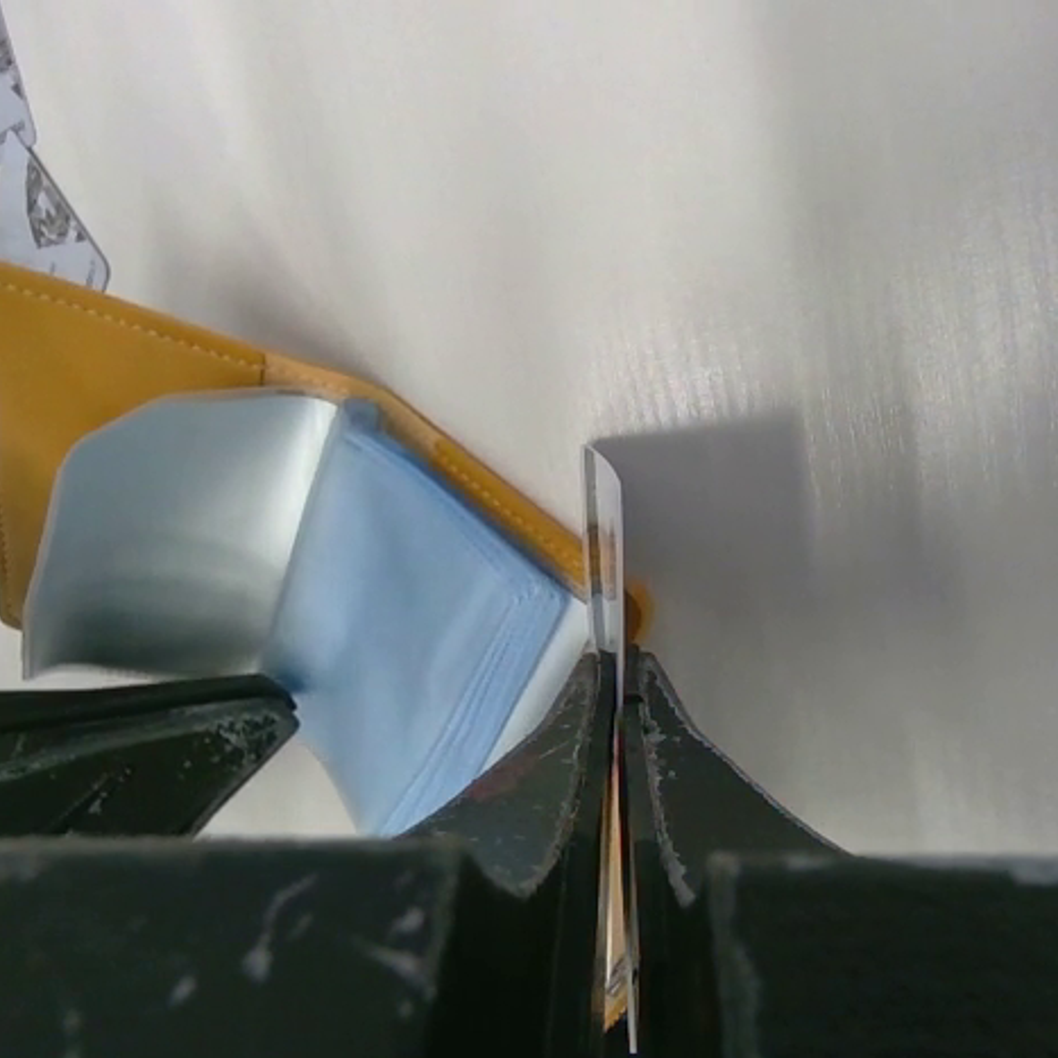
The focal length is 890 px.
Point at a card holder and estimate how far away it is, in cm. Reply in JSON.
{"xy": [234, 531], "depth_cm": 19.6}
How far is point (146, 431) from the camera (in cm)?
17.8
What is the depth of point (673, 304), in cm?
14.4
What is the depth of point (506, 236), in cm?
16.0
